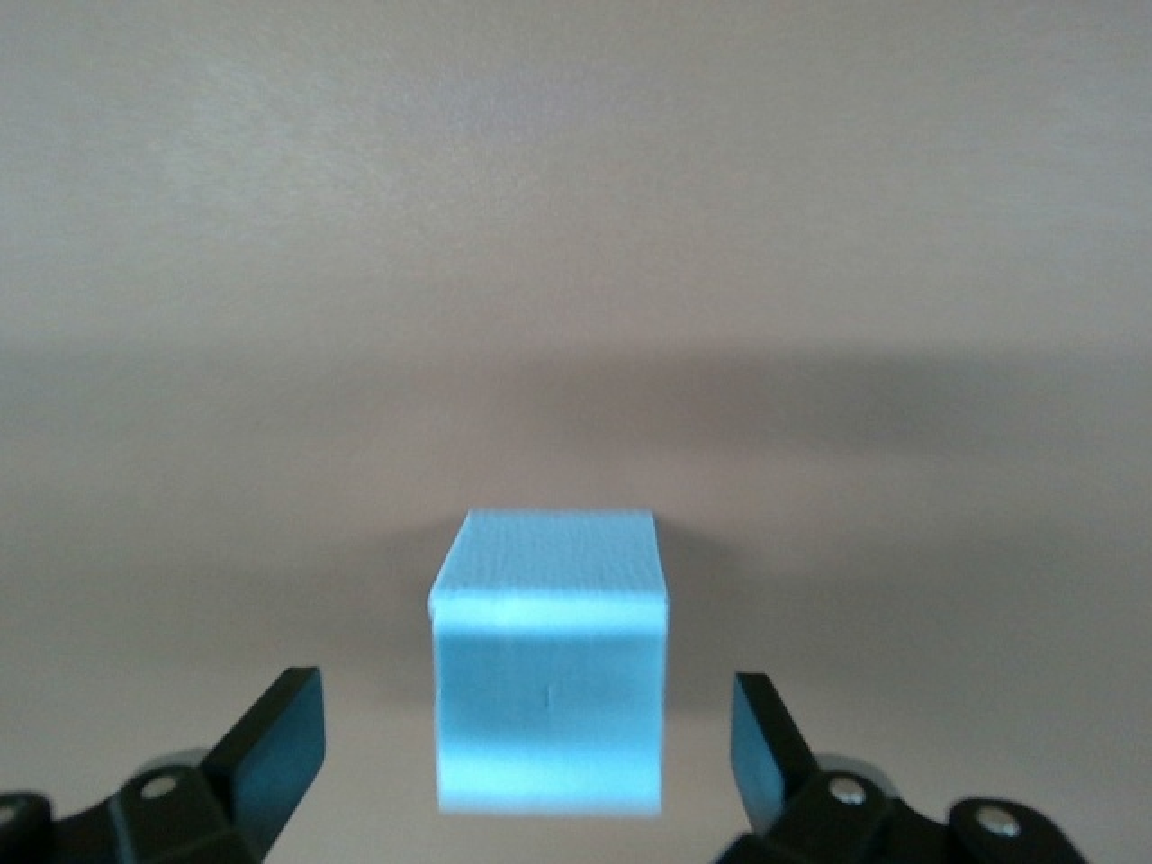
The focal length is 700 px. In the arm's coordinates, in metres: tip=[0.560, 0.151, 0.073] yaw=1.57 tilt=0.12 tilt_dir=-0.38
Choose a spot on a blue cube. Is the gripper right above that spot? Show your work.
Blue cube: at (549, 684)
Where the gripper would land: (534, 688)
Gap right in the image ≈ 0.004 m
Gap up in the image ≈ 0.002 m
Image right, in the arm's axes = (cos(yaw), sin(yaw)) = (cos(1.57), sin(1.57)) = (0.001, 1.000)
Image up, in the arm's axes = (-sin(yaw), cos(yaw)) = (-1.000, 0.001)
Move = gap right * image right + gap up * image up = 0.004 * (0.001, 1.000) + 0.002 * (-1.000, 0.001) = (-0.002, 0.004) m
Goal = tip + move = (0.560, 0.151) + (-0.002, 0.004) = (0.558, 0.155) m
Distance to move = sqrt((-0.002)^2 + 0.004^2) = 0.004 m
Lined up (within 0.02 m)? 0.004 < 0.02, so yes
